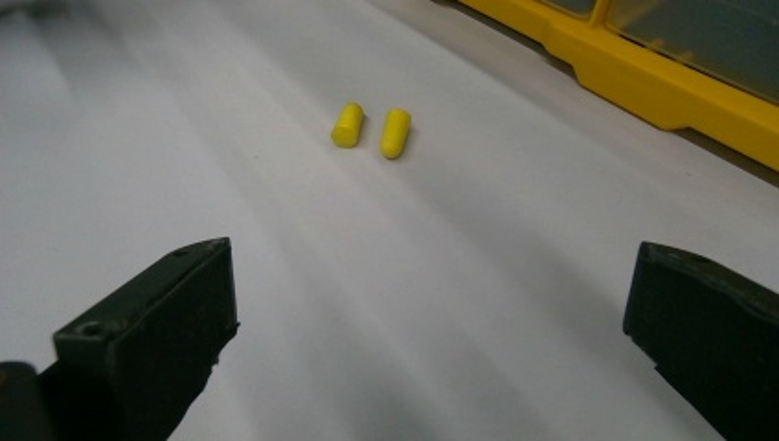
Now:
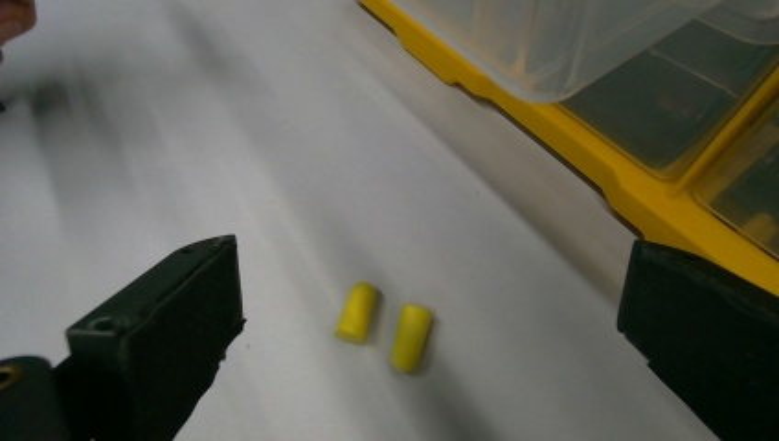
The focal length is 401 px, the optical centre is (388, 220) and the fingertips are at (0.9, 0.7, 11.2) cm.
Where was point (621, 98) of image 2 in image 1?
out of view
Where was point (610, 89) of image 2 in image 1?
out of view
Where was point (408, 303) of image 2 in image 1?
[391, 109]
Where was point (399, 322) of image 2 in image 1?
[385, 122]
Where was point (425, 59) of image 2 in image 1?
out of view
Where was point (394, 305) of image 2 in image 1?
[378, 118]
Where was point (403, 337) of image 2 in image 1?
[390, 128]
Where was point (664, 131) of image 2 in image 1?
out of view
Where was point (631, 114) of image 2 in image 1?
out of view
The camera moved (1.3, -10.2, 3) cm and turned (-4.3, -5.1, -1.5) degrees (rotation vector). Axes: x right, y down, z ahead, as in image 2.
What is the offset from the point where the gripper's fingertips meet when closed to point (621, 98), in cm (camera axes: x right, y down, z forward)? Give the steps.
Same point in image 1: out of view, so can't triangulate
Depth by eye ≈ 15.9 cm
Right of the camera = (x - centre x) × depth / focal length = (621 - 388) × 15.9 / 401 = 9.2 cm
Down from the camera = (y - centre y) × depth / focal length = (98 - 220) × 15.9 / 401 = -4.8 cm
Offset = (right, down, depth) - fingertips = (9.2, -4.8, 15.9) - (0.9, 0.7, 11.2) = (8.3, -5.5, 4.7) cm
Is that point where the fingertips would close? no
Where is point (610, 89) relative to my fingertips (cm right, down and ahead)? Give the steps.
Same point in image 1: out of view, so can't triangulate
Depth by eye ≈ 16.1 cm
Right of the camera = (x - centre x) × depth / focal length = (610 - 388) × 16.1 / 401 = 8.9 cm
Down from the camera = (y - centre y) × depth / focal length = (89 - 220) × 16.1 / 401 = -5.3 cm
Offset = (right, down, depth) - fingertips = (8.9, -5.3, 16.1) - (0.9, 0.7, 11.2) = (8.0, -6.0, 4.9) cm
Is that point where the fingertips would close? no
